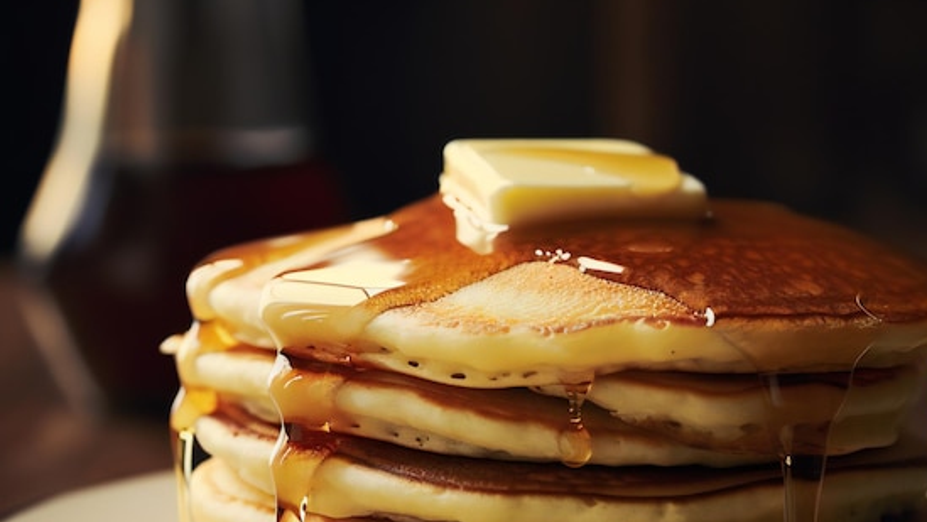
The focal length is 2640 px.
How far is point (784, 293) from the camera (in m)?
0.399
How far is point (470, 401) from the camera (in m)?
0.393
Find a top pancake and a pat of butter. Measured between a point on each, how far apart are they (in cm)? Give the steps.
Top pancake: at (586, 298), depth: about 39.3 cm
Pat of butter: at (559, 183), depth: about 42.5 cm
Difference across the image: about 1.9 cm
Depth difference = 42.5 - 39.3 = 3.2 cm
Straight-line distance = sqrt(difference across the image^2 + depth difference^2) = sqrt(1.9^2 + 3.2^2) = 3.7 cm
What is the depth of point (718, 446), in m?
0.394
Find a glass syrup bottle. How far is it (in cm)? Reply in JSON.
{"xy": [166, 102], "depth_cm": 65.4}
